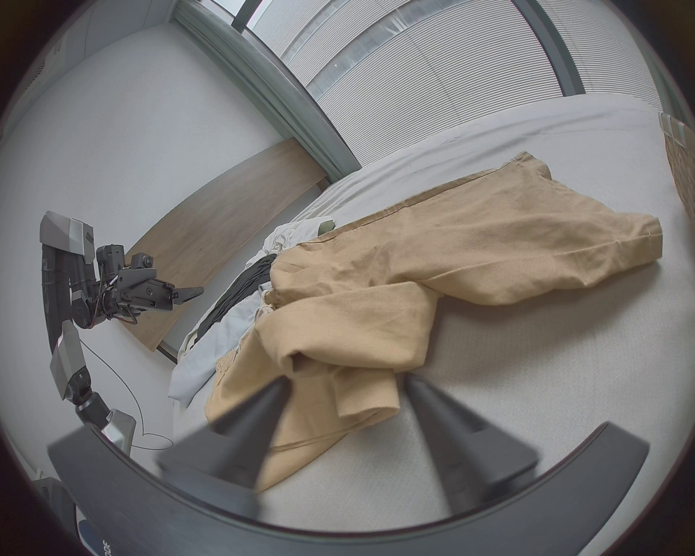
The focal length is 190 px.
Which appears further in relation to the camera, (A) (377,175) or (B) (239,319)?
(A) (377,175)

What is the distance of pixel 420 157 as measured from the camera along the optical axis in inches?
17.80

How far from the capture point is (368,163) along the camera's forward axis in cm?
116.5

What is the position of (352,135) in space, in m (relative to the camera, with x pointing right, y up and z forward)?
(0.043, 0.977, 1.073)

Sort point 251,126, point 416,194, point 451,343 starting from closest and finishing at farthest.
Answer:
point 451,343, point 416,194, point 251,126

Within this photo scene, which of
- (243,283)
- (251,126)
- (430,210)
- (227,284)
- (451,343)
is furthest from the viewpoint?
(251,126)

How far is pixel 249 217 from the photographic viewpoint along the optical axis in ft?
3.010

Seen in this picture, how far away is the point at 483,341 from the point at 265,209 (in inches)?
44.45

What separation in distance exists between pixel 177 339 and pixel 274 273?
88.8cm

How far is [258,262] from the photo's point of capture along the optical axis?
1.689ft

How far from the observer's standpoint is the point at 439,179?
0.910 feet

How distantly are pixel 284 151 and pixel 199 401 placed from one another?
137.4 cm

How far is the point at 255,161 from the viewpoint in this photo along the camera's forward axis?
0.953m

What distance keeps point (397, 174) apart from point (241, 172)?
36.43 inches

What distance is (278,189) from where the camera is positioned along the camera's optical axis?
104.1cm

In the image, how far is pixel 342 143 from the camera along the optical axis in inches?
41.40

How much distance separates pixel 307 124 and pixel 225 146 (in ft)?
1.773

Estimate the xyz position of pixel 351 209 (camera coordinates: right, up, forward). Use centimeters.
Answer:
(1.3, 18.4, 47.0)

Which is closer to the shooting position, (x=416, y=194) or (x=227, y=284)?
(x=416, y=194)

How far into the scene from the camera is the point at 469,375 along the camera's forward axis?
0.286 feet

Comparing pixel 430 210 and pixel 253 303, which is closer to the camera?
pixel 430 210

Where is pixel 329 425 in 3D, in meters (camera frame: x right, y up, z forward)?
(-0.011, -0.094, 0.101)

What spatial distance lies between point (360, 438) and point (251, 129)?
1.561 m
